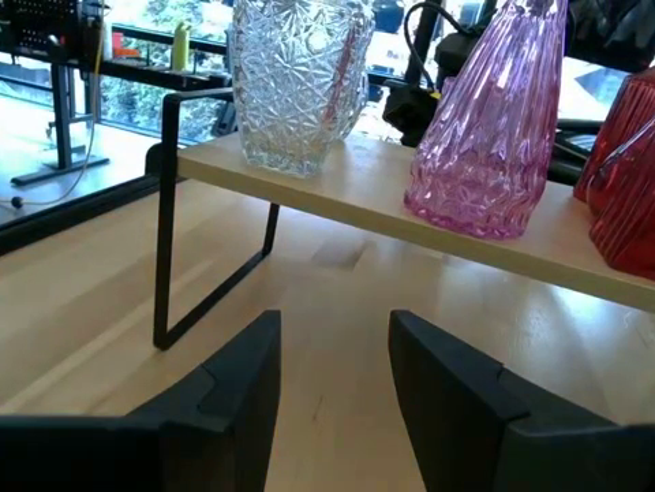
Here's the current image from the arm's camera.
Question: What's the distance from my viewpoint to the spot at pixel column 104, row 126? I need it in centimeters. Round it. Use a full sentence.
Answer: The spot at pixel column 104, row 126 has a depth from the camera of 360 cm.

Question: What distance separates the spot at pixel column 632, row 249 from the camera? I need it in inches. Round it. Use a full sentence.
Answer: The distance from the camera to the spot at pixel column 632, row 249 is 9 in.

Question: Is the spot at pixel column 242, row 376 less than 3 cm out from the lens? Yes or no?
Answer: No.

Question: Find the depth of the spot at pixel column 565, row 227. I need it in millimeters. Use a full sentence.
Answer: The estimated depth of the spot at pixel column 565, row 227 from the camera is 260 mm.

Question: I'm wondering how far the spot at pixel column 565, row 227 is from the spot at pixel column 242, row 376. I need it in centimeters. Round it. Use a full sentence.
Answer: The Euclidean distance from the spot at pixel column 242, row 376 to the spot at pixel column 565, row 227 measures 24 cm.

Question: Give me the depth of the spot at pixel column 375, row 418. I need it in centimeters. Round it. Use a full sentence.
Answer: Looking through the camera, the spot at pixel column 375, row 418 is about 29 cm away.

